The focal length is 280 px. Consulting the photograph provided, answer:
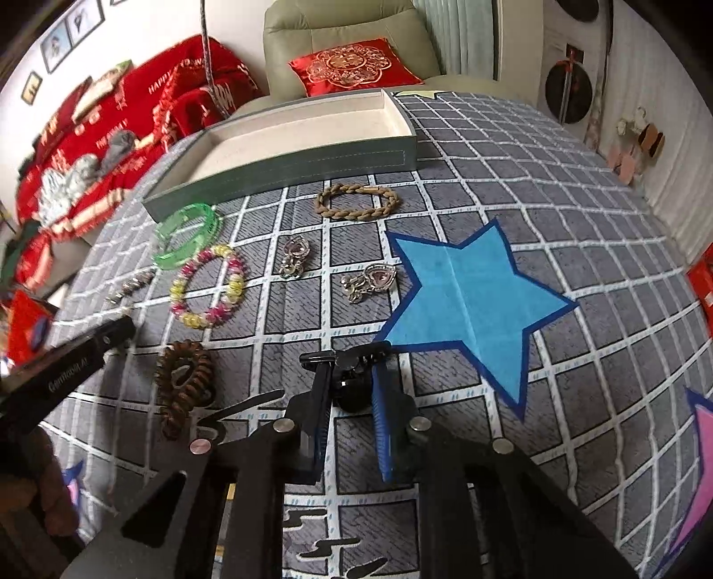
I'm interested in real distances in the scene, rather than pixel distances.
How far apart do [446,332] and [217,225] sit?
0.689 ft

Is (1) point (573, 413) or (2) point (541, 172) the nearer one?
(1) point (573, 413)

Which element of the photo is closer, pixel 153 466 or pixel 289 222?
pixel 153 466

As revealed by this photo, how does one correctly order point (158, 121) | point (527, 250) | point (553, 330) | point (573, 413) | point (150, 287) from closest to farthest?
1. point (573, 413)
2. point (553, 330)
3. point (527, 250)
4. point (150, 287)
5. point (158, 121)

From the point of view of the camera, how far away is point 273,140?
1.006 feet

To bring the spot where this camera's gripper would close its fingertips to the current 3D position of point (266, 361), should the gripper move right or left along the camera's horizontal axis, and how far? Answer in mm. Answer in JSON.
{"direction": "left", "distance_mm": 46}

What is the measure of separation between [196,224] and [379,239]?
18.2cm

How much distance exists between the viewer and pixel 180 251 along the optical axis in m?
0.203

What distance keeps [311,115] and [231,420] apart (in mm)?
408

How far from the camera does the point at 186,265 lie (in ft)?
0.630

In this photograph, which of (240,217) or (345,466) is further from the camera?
(240,217)

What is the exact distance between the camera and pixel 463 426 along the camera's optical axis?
4.36 inches

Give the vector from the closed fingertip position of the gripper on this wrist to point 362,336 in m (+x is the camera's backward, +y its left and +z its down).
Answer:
(-0.015, -0.006, -0.020)

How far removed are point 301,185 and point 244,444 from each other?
0.741ft

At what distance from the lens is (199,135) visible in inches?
12.74

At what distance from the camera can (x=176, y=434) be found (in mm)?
110

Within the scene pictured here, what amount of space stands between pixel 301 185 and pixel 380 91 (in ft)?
0.769

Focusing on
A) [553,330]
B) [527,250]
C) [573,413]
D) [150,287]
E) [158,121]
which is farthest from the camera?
[158,121]

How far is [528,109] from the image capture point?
1.106 ft

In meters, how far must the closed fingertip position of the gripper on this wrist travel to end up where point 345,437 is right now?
0.028

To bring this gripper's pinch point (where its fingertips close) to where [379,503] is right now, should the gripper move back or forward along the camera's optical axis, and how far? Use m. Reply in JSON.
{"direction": "back", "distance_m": 0.032}

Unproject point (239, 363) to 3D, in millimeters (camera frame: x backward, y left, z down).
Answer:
(-145, 63, 34)

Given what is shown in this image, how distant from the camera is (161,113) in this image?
0.726 meters

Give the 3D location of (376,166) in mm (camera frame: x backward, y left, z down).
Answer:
(-221, -24, -122)

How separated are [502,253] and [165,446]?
0.811 feet

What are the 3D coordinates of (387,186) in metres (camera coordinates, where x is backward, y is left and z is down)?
(-0.214, -0.033, -0.099)

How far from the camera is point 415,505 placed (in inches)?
3.67
